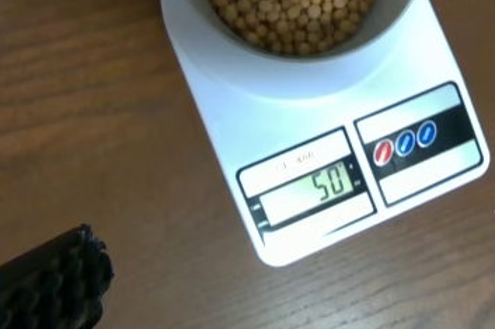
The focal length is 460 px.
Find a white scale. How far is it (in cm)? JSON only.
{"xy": [347, 132], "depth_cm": 26.5}
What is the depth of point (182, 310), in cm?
26.5
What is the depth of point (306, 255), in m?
0.261
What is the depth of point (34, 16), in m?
0.273
